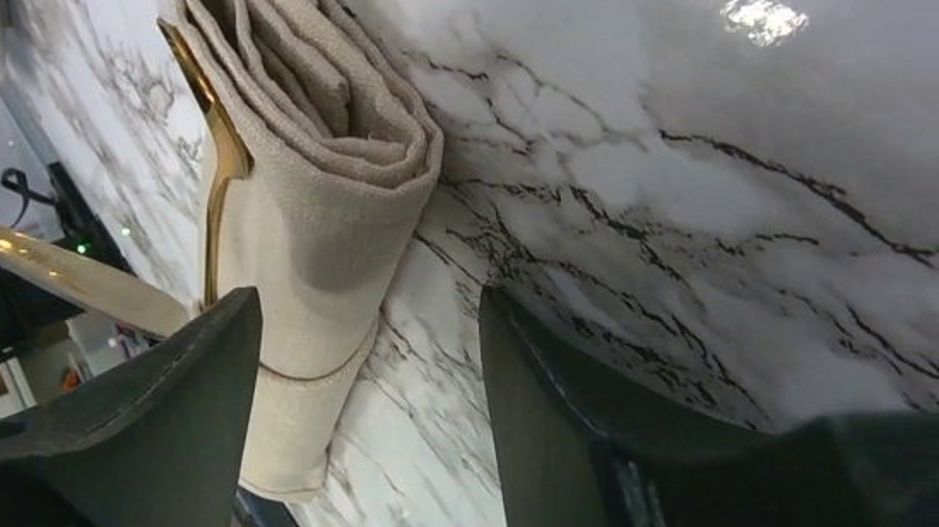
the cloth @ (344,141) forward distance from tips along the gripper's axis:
16 mm
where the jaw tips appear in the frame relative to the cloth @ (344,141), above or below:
below
